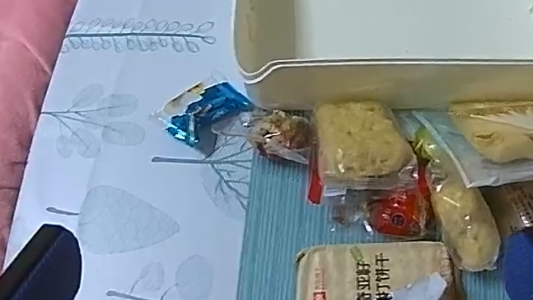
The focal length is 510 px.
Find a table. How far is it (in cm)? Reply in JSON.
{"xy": [126, 189], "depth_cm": 40.8}
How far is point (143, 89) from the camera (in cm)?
45.9
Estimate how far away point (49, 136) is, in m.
0.43
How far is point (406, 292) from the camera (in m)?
0.32
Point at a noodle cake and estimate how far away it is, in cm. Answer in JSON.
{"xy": [361, 147], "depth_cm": 34.8}
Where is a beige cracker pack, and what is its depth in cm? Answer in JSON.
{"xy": [373, 283], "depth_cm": 35.5}
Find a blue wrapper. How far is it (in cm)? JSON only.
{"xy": [200, 114], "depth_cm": 41.8}
